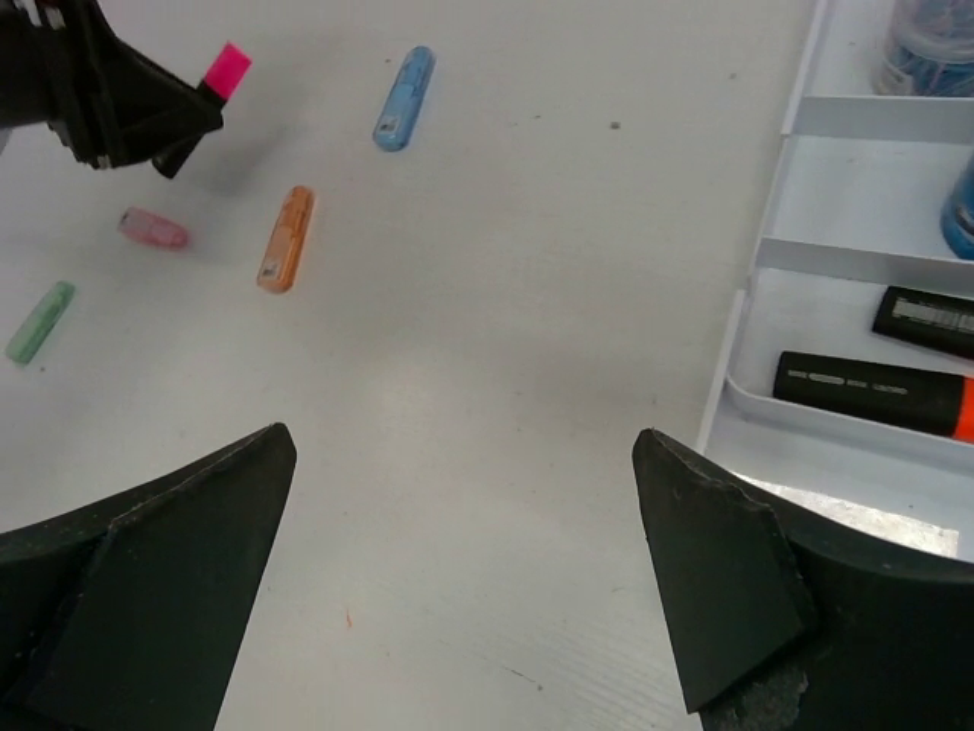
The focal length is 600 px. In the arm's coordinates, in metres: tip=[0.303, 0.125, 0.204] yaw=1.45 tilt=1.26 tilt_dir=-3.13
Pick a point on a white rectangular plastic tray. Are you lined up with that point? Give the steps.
White rectangular plastic tray: at (775, 201)
Spot straight below the gripper: (611, 519)
Gap right in the image ~ 0.099 m
Gap up in the image ~ 0.152 m
Image right, in the arm's axes = (cos(yaw), sin(yaw)) = (cos(1.45), sin(1.45)) = (0.121, 0.993)
Image up, in the arm's axes = (-sin(yaw), cos(yaw)) = (-0.993, 0.121)
Move = gap right * image right + gap up * image up = 0.099 * (0.121, 0.993) + 0.152 * (-0.993, 0.121) = (-0.139, 0.117) m
New position = tip + move = (0.303, 0.125) + (-0.139, 0.117) = (0.164, 0.242) m
Length of the move = sqrt((-0.139)**2 + 0.117**2) = 0.182 m
Lined up (within 0.02 m)? 0.182 >= 0.02, so no
